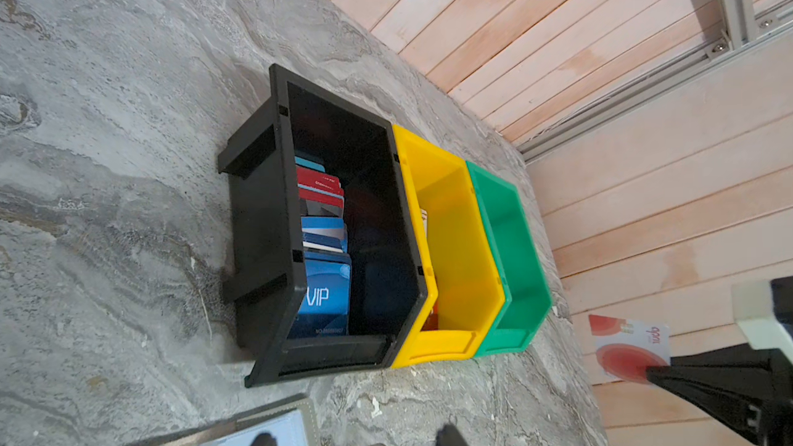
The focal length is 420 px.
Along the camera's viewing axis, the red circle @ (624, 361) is 36.3 cm out.
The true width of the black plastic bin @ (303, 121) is 12.9 cm.
